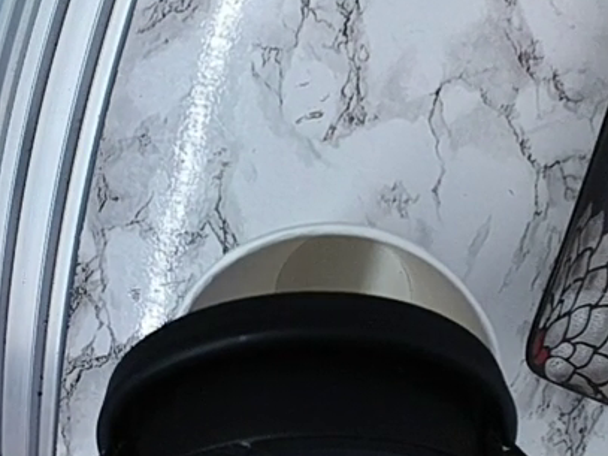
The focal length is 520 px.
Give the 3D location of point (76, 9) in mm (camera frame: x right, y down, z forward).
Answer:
(-120, -114, 236)

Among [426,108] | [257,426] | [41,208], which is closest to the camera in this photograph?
[257,426]

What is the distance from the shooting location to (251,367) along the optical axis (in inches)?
3.06

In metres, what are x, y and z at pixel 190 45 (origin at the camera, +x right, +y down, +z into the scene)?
(-0.054, -0.086, 0.229)

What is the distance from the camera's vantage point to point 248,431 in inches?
2.86

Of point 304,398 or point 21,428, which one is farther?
point 21,428

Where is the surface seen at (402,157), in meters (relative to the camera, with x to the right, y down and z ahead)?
(0.044, -0.031, 0.224)

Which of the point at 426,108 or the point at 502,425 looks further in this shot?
the point at 426,108

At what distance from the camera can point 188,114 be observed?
0.233 meters

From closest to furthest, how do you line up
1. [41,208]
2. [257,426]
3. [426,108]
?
[257,426] → [426,108] → [41,208]

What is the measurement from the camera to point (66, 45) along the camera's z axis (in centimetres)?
23.9

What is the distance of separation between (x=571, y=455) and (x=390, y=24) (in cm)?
23.5

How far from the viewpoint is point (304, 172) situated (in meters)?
0.230

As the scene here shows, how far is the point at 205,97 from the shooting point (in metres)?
0.231

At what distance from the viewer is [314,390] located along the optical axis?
75 millimetres

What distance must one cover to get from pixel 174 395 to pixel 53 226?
0.668 ft

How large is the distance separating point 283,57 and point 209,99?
0.039 m

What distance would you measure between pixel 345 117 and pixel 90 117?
5.03 inches

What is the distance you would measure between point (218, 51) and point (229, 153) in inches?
1.90

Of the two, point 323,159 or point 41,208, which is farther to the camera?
point 41,208

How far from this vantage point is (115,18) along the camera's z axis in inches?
9.24

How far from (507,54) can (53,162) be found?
231 mm

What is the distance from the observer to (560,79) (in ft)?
0.697
